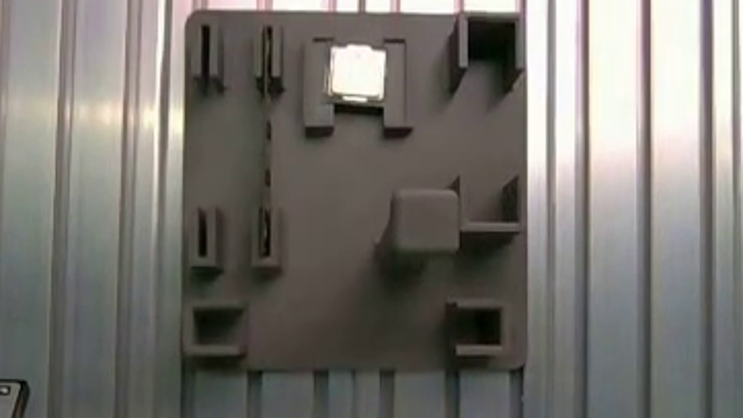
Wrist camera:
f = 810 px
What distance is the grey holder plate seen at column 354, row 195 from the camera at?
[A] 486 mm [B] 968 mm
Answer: A
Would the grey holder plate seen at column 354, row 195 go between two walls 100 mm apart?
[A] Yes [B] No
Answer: B
